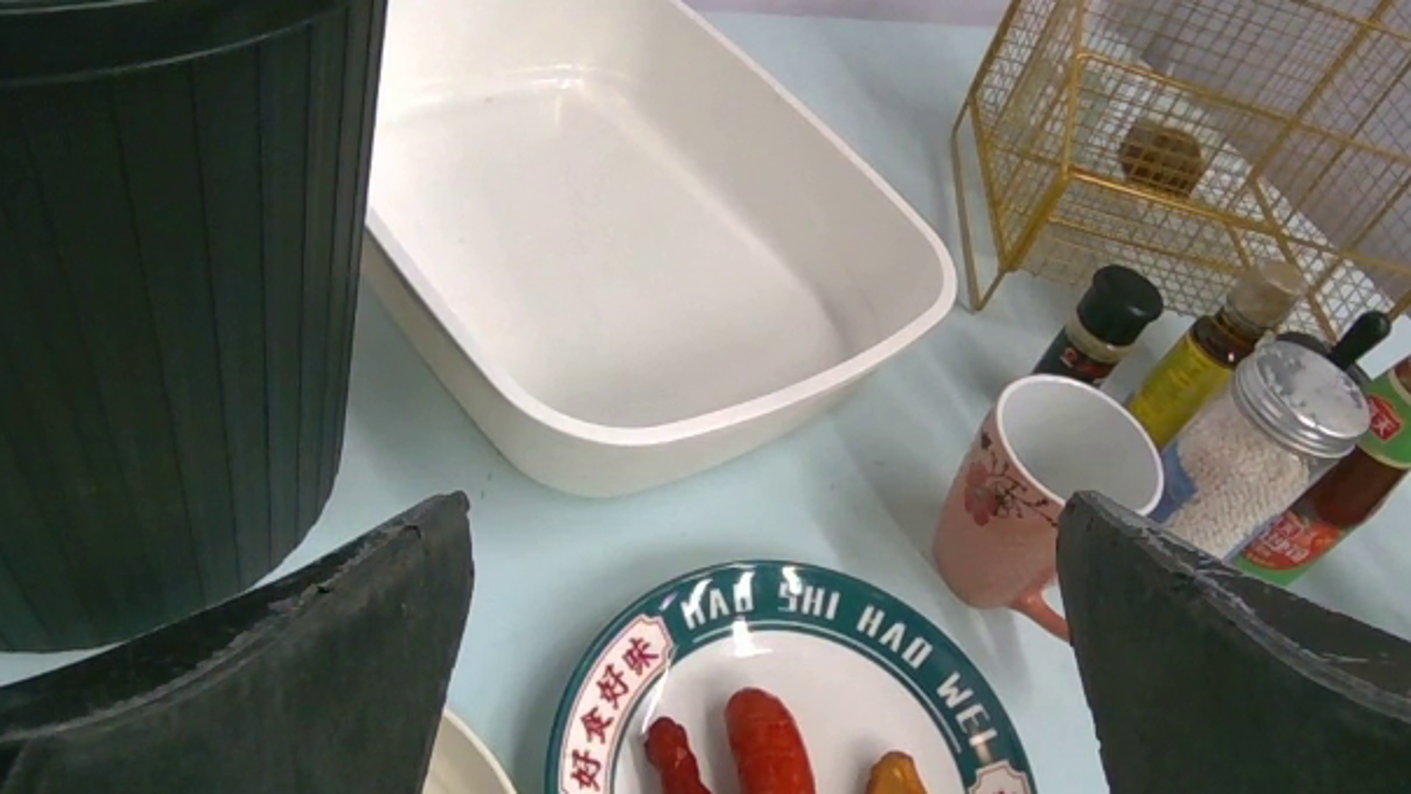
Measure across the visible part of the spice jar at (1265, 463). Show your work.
Actual size ≈ 5.5 cm
Opposite edges: (1208, 406), (1297, 495)
Size in the image = √((1297 − 1208)² + (495 − 406)²) = 126 px
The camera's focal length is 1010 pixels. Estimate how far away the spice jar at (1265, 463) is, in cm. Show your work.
Distance from the camera = focal length × actual size / size in the image = 1010 × 5.5 / 126 = 44.1 cm
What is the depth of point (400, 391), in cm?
48.6
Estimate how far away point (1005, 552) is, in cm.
45.5
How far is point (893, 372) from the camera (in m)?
0.60
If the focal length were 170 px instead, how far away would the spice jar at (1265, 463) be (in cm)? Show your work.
Distance from the camera = focal length × actual size / size in the image = 170 × 5.5 / 126 = 7.4 cm
